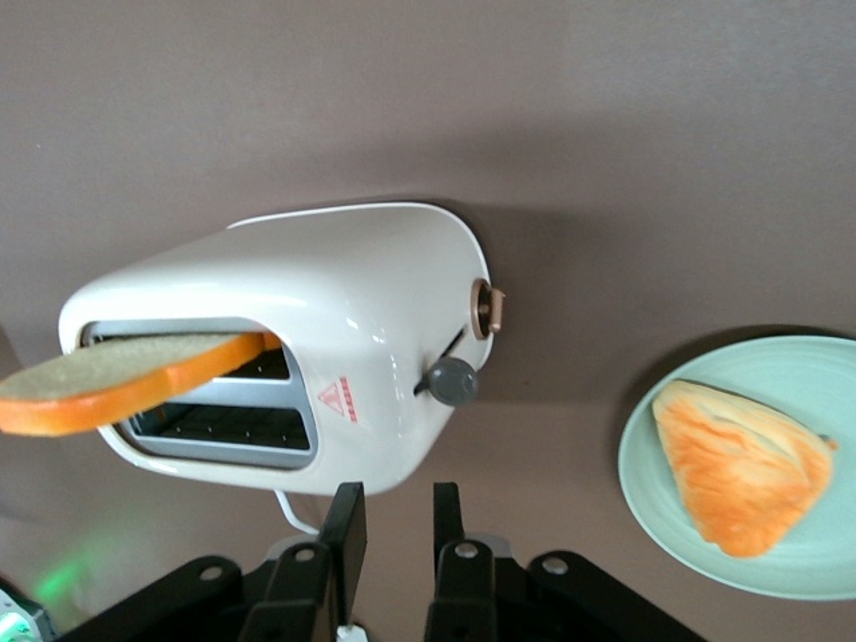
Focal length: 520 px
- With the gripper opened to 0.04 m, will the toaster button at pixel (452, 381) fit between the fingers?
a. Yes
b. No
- a. Yes
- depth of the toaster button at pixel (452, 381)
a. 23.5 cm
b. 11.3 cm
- a. 23.5 cm
